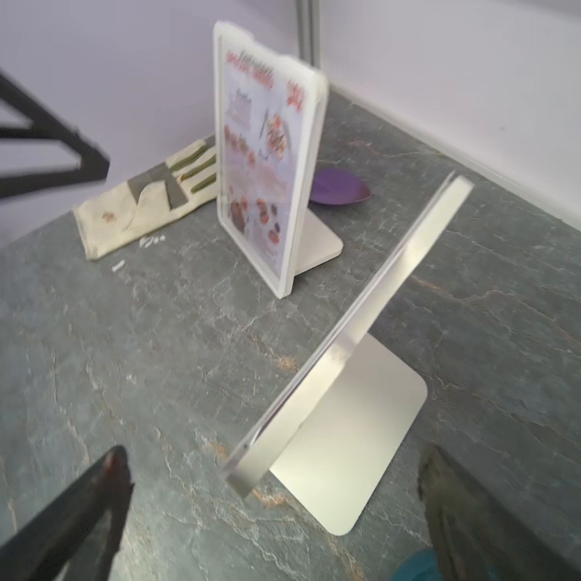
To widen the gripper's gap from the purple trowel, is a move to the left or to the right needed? left
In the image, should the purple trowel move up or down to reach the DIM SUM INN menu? up
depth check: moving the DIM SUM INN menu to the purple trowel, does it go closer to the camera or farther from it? farther
